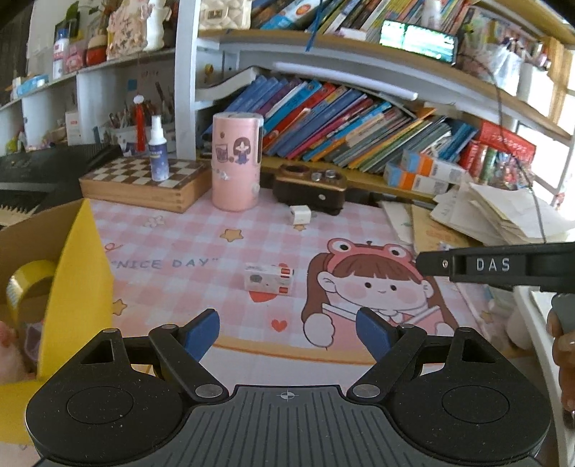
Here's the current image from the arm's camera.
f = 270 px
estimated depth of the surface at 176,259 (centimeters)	34.1
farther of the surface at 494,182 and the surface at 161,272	surface at 494,182
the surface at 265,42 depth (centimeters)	46.4
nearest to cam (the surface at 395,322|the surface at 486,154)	surface at 395,322
